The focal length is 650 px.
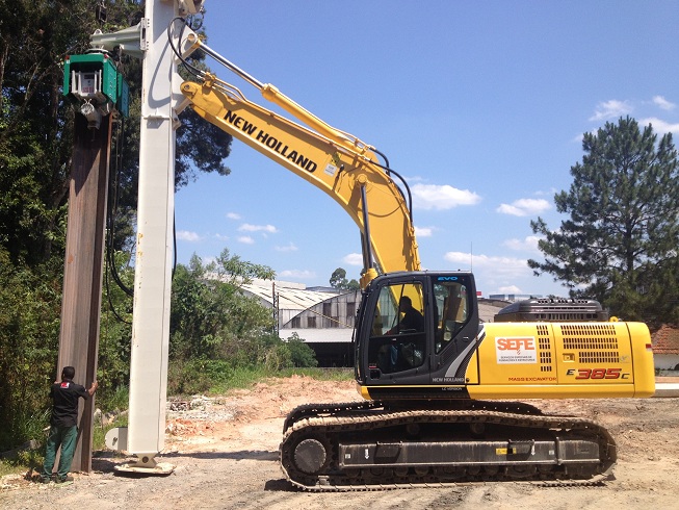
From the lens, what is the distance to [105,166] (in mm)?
9477

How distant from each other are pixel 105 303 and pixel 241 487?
25.2 feet

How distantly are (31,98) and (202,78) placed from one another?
10053 millimetres

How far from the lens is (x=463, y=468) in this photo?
8.33 metres

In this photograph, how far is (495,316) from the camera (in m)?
9.43

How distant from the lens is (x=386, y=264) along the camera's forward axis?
9211 mm

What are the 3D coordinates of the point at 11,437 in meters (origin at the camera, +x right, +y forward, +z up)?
(-5.27, 10.48, -2.94)

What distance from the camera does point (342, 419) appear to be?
8.19 m

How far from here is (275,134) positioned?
31.6 ft

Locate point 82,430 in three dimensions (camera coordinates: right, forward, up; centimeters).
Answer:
(-349, 884, -238)

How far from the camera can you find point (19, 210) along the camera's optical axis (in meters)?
15.6

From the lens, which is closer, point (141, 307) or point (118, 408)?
point (141, 307)

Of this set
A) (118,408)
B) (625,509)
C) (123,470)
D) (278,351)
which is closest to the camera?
(625,509)

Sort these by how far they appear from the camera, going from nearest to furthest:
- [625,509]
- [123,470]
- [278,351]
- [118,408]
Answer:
[625,509] < [123,470] < [118,408] < [278,351]

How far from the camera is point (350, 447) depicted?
8.16m

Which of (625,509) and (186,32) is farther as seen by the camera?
(186,32)

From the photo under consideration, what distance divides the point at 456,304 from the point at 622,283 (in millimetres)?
23827

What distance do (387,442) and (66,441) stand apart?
412 centimetres

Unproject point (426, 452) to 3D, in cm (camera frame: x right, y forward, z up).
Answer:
(110, 819, -248)

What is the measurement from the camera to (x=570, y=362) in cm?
825

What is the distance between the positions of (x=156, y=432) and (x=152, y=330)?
134cm

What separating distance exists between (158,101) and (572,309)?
6.44 metres

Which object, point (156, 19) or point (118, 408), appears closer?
point (156, 19)
